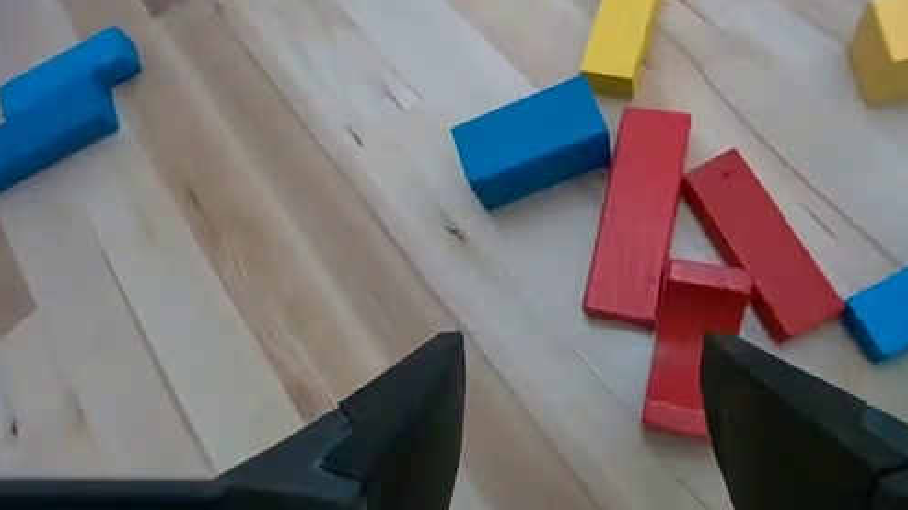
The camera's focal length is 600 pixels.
> I'm curious how wide the narrow red block at (x=638, y=216) is.
The narrow red block at (x=638, y=216) measures 29 millimeters across.
> Would a 56 millimeters slot accommodate the blue block at (x=533, y=144) widthwise?
yes
> Give me the longest visible dimension of the blue block at (x=533, y=144).
The longest visible dimension of the blue block at (x=533, y=144) is 60 millimeters.
